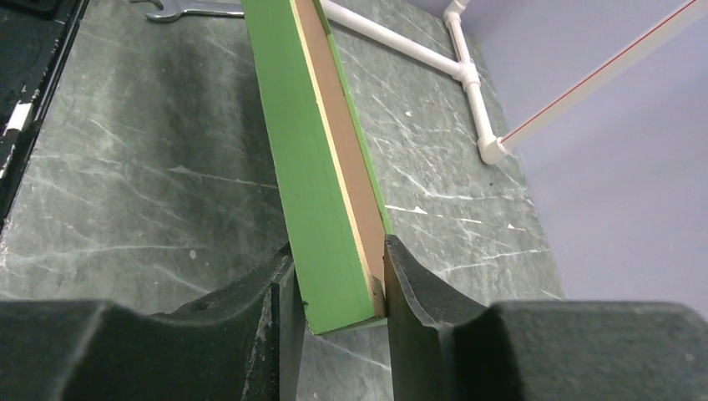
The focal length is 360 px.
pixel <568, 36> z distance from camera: 669 millimetres
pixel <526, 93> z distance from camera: 729 millimetres
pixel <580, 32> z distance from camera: 648 millimetres
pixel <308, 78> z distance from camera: 137 millimetres
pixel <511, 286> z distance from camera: 537 millimetres
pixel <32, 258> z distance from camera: 272 millimetres
